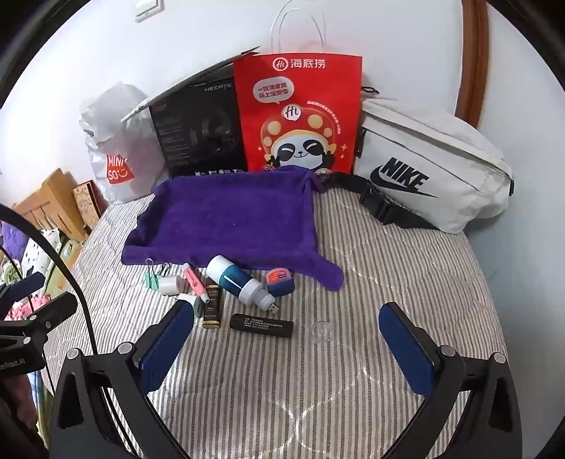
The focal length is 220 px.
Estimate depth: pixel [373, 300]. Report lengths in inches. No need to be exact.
11 in
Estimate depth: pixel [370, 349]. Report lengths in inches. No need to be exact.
9 in
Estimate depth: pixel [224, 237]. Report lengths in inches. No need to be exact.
14 in
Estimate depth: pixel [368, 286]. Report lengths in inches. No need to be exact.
11 in
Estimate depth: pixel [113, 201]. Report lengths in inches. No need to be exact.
18 in
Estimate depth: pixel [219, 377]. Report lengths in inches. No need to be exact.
9 in
